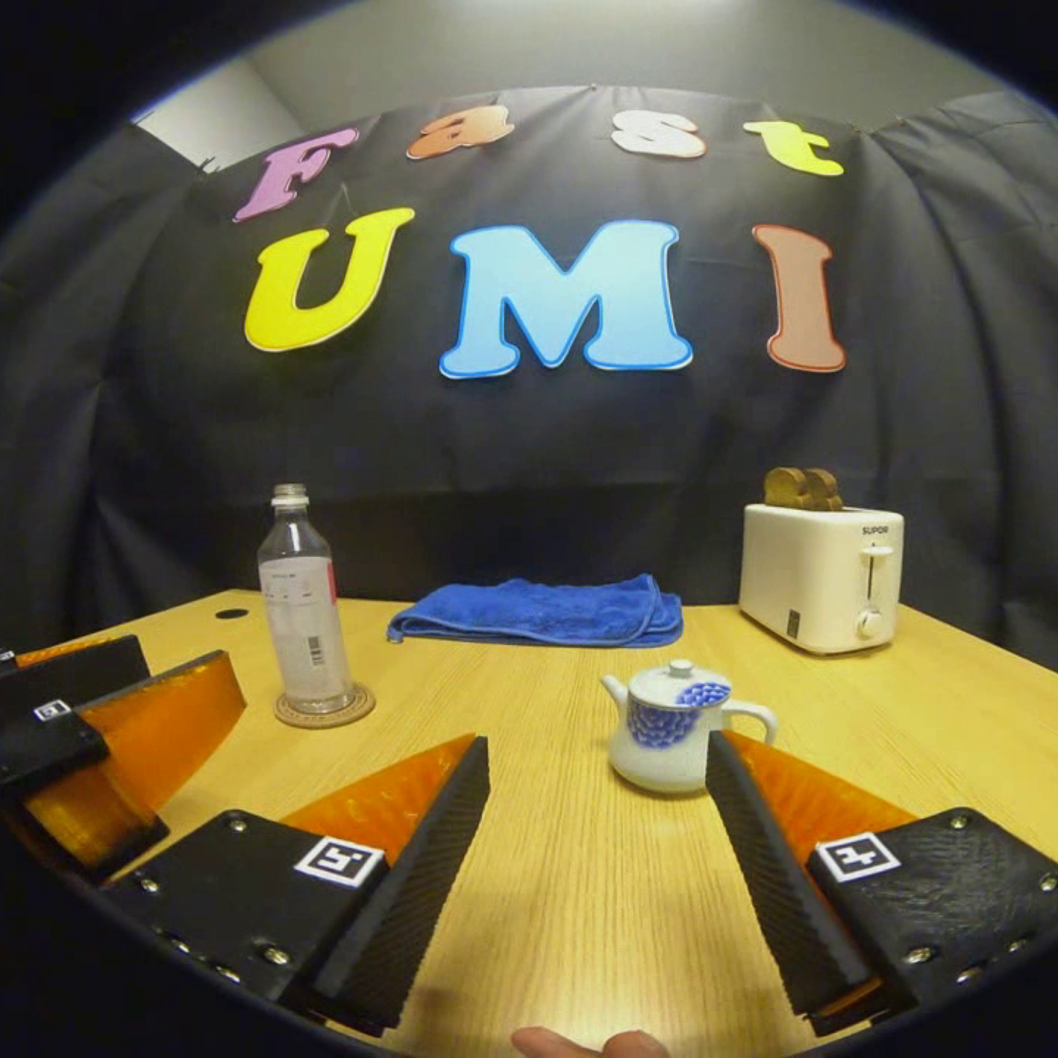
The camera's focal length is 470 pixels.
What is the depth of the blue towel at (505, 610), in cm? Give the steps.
Physical size ≈ 34.5 cm
Endpoints: (404, 610), (679, 610)
Apparent size = 679 - 404 = 275 px
Depth = focal length × physical size / apparent size = 470 × 34.5 / 275 = 59.0 cm
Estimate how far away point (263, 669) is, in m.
0.38
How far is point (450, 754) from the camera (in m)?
0.13
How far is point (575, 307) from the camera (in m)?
0.59
